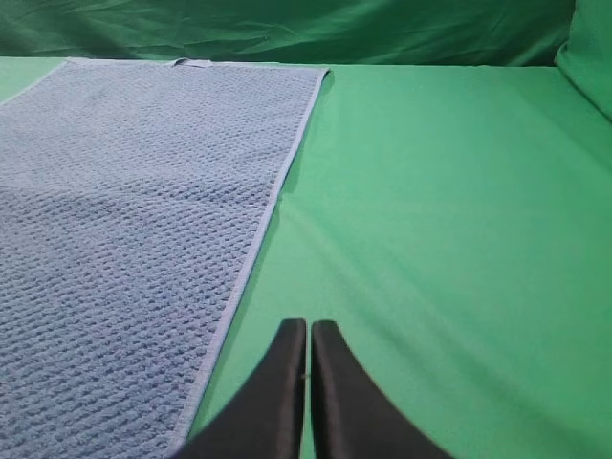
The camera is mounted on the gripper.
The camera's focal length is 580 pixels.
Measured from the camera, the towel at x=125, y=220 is 41.1 centimetres away.
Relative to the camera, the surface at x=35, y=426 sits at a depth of 28.2 centimetres.
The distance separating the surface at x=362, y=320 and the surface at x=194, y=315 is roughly 9.8 centimetres.
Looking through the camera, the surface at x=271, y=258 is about 38.1 centimetres away.
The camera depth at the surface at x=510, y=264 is 37.9 centimetres.
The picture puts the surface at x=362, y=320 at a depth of 33.6 centimetres.
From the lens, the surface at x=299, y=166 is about 48.0 centimetres away.
